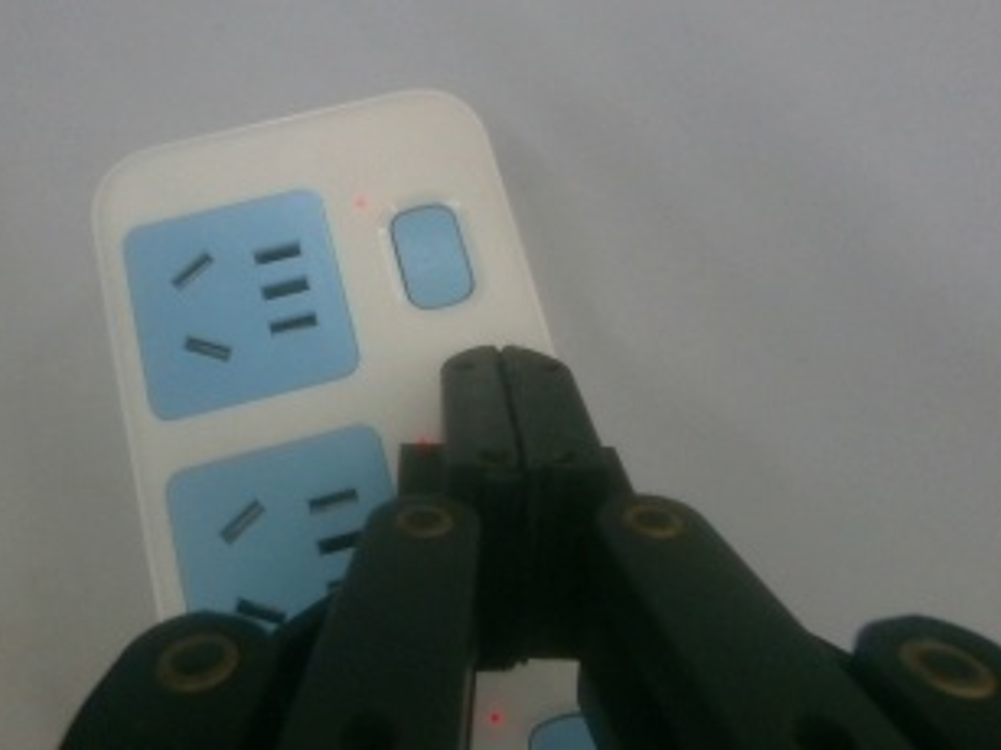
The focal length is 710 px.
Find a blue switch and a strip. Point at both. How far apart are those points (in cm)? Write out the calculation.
Blue switch: at (432, 259), depth ~ 12.0 cm
Strip: at (285, 148), depth ~ 12.4 cm
Offset across the image ~ 3.3 cm
Depth offset = 12.4 - 12.0 = 0.4 cm
Straight-line distance = sqrt(offset across the image**2 + depth offset**2) = sqrt(3.3**2 + 0.4**2) = 3.3 cm
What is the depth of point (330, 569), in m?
0.108
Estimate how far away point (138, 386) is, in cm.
11.4
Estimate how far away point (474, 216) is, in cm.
12.2
